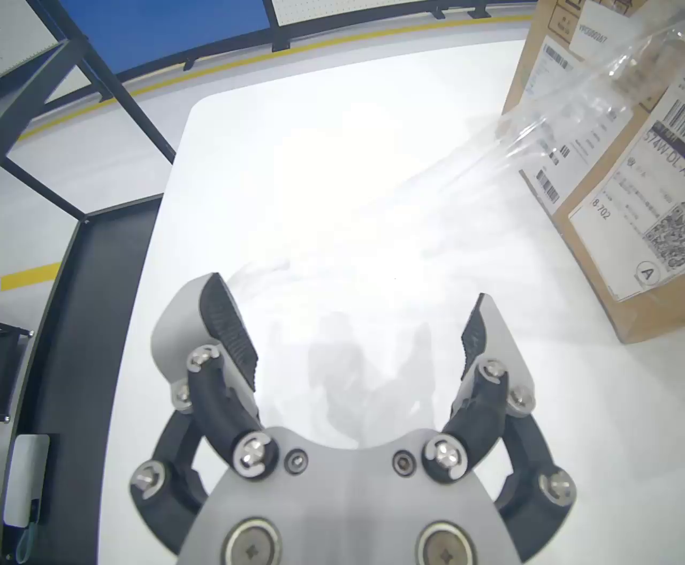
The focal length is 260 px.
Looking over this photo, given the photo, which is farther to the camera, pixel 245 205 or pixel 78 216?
pixel 78 216

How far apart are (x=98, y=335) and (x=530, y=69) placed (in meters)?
0.731

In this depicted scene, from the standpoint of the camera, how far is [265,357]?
0.656 ft

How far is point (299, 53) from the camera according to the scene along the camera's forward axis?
169.0cm

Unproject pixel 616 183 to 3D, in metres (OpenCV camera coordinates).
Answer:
(0.169, -0.063, 0.147)

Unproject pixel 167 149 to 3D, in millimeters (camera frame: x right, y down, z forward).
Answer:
(-416, -304, 558)

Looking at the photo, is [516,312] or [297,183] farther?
[297,183]

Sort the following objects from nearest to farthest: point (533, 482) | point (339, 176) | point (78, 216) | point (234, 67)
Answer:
point (533, 482) → point (339, 176) → point (78, 216) → point (234, 67)

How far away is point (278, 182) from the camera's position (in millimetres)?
279

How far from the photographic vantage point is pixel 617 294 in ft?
0.532

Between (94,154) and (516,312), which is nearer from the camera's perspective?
(516,312)

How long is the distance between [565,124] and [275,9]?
91.34 inches

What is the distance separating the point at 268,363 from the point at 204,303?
0.394 ft

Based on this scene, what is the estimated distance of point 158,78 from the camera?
5.957 ft

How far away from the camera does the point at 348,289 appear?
0.216m

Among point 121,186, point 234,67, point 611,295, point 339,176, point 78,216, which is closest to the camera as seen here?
point 611,295

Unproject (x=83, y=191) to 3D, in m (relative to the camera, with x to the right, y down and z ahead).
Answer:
(-1.428, -0.487, 1.275)

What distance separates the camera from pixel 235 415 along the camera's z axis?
0.230ft

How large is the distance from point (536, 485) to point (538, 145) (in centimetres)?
25.4

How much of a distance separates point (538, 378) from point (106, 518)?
32.1cm

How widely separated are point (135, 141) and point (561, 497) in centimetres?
208.2

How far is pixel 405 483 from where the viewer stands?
0.054 metres

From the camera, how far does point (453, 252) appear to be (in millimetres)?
217
